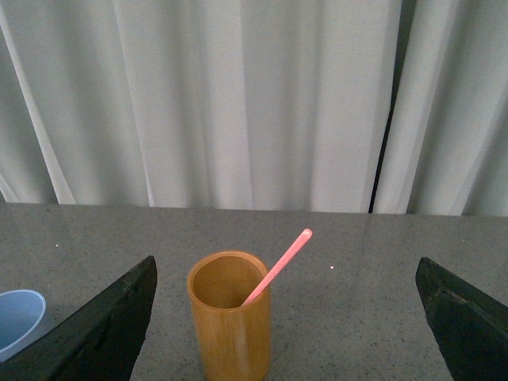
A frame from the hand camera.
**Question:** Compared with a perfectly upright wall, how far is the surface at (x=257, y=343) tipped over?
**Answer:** 0 degrees

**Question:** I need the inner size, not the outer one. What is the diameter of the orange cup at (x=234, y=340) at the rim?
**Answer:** 7.6cm

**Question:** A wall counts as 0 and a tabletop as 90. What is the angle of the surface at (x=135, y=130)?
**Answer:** 0 degrees

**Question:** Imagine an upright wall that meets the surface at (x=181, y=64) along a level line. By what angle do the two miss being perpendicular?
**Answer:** 85 degrees

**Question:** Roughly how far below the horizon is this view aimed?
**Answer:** 29 degrees

